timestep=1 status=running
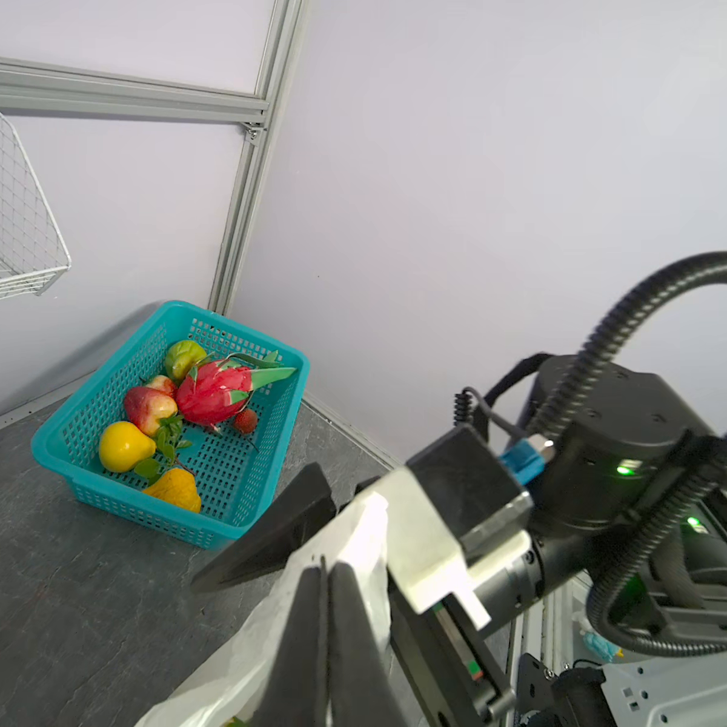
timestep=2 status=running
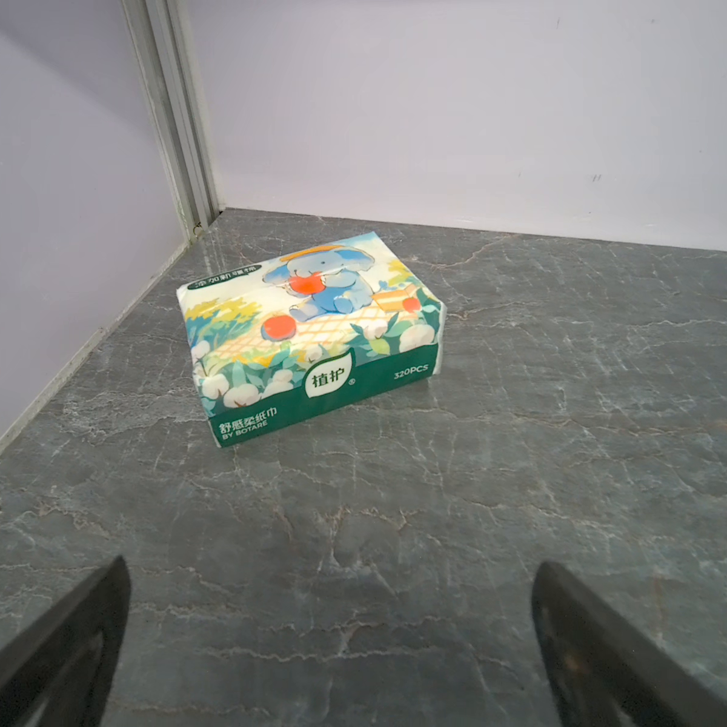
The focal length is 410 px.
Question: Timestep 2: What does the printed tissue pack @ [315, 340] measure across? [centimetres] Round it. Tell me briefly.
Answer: roughly 10 cm

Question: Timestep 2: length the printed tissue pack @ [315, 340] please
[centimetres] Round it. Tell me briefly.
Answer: I'd guess 14 cm.

